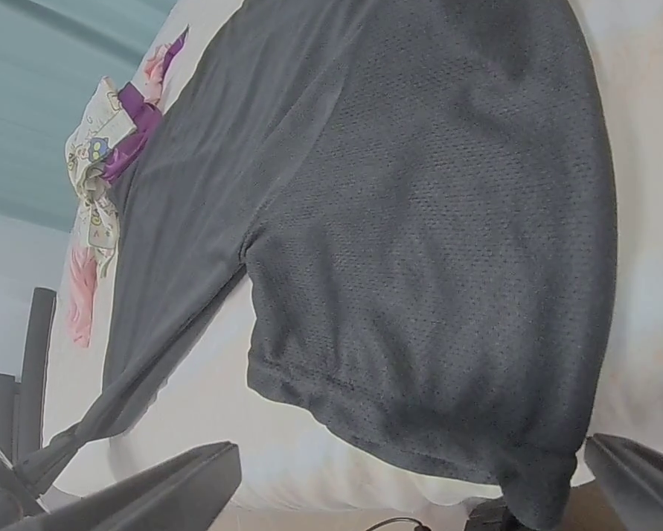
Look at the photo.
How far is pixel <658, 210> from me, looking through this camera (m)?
Estimated at 0.067m.
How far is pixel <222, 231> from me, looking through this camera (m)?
Estimated at 0.239m.
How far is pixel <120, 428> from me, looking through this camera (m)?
Estimated at 0.340m.
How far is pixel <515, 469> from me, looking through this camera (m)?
Estimated at 0.088m.
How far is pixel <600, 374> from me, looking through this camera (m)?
Estimated at 0.077m.
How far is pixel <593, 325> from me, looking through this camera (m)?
Estimated at 0.076m.
